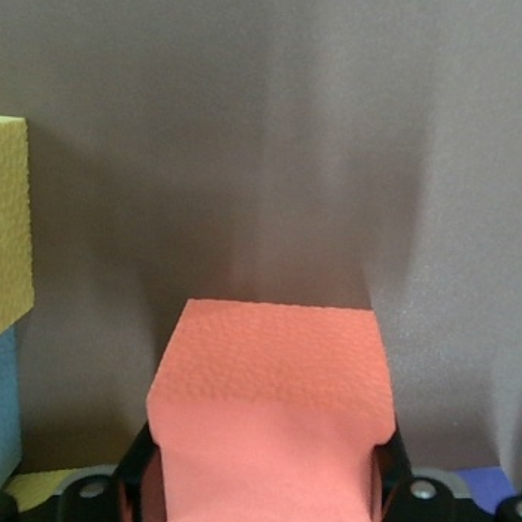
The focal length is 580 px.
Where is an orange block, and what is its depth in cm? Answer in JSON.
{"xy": [272, 398], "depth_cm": 13.0}
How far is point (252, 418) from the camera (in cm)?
12.8
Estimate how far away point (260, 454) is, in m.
0.13
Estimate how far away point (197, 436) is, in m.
0.13
